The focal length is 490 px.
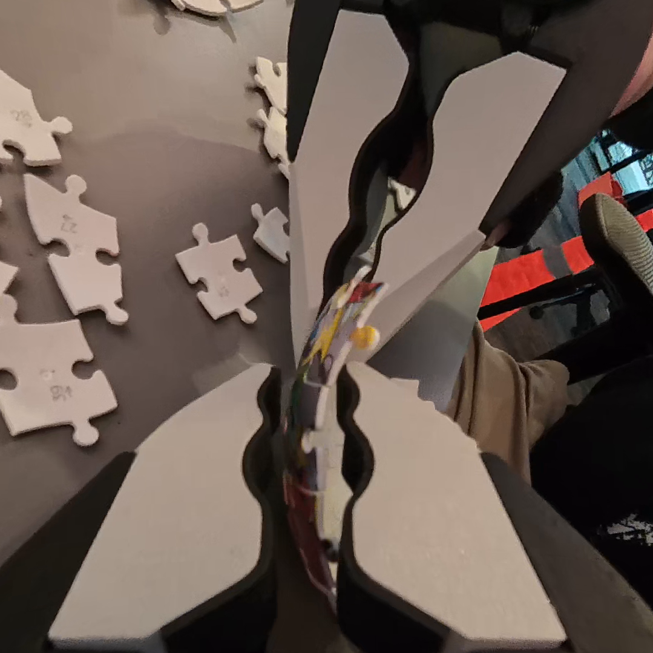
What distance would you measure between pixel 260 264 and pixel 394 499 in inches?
5.38

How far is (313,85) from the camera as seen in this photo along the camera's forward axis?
15.0 centimetres

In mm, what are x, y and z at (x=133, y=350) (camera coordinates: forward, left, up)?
(144, 58, -8)

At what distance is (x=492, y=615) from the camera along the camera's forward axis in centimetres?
6.0

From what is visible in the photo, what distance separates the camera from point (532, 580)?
6.6cm

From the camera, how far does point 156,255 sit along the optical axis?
0.16 meters

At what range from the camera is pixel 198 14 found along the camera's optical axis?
235 mm

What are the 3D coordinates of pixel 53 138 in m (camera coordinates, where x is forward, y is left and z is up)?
(0.156, 0.083, 0.055)

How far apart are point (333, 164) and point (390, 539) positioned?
4.26 inches

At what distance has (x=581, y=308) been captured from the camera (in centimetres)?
283.8

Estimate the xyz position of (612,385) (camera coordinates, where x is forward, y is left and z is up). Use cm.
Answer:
(35.9, -20.7, -4.6)

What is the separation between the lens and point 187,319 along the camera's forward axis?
6.43 inches

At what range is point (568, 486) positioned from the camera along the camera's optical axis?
11.77 inches

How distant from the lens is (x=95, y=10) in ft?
0.62
